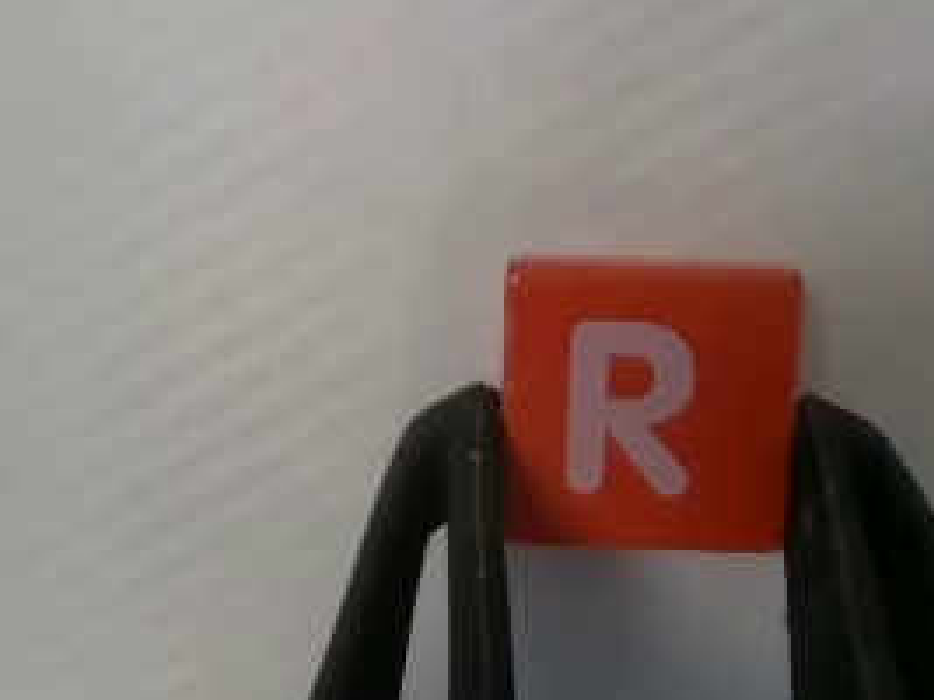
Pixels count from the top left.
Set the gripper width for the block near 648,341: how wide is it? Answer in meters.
around 0.029 m
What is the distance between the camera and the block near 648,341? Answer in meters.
around 0.114 m
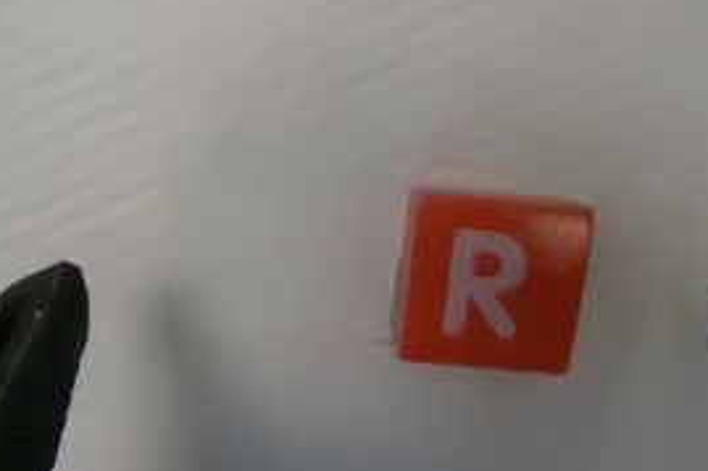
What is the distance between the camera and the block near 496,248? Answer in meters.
around 0.139 m
